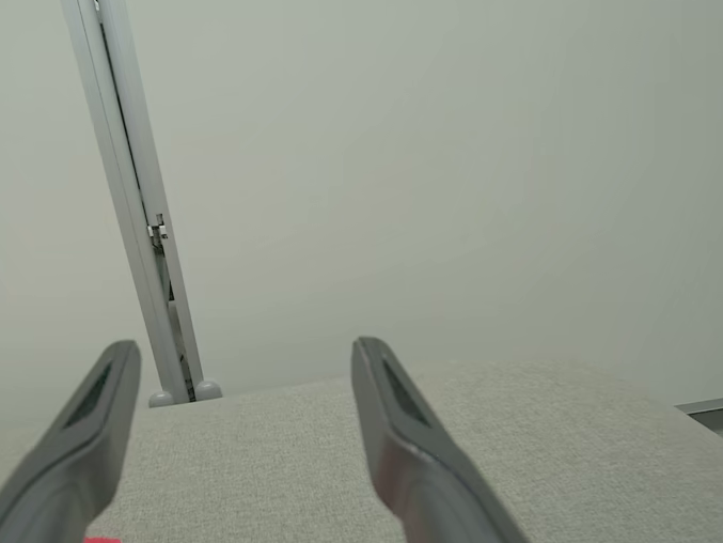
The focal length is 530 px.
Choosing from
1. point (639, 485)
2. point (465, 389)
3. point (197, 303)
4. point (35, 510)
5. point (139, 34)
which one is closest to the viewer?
point (35, 510)

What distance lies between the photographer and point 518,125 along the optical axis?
2.461ft

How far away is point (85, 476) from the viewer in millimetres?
73

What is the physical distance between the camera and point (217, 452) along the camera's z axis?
385 mm

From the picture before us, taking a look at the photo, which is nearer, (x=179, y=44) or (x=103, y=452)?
(x=103, y=452)

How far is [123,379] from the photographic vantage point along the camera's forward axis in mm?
89

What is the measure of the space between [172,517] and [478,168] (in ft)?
1.941

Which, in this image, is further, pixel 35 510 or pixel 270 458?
pixel 270 458

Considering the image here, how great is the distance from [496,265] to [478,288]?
0.039 meters

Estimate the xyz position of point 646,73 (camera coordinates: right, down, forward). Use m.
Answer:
(0.359, -0.256, 0.768)

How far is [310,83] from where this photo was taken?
0.668 m

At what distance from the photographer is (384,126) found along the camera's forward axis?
2.323 ft

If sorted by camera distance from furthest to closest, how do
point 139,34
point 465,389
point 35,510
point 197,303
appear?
1. point 197,303
2. point 139,34
3. point 465,389
4. point 35,510

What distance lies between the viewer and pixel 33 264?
24.85 inches

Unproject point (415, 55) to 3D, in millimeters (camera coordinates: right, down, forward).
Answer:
(65, -271, 690)

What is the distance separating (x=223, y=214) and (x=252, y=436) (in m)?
0.365

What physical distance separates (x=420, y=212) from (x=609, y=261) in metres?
0.288

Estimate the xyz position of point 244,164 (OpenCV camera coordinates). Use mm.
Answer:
(-153, -141, 678)

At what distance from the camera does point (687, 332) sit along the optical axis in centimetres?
91.4

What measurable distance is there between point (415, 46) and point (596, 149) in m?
0.284

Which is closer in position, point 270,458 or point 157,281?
point 270,458

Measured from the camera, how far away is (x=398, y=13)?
67.0cm

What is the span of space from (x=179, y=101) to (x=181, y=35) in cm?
7.7
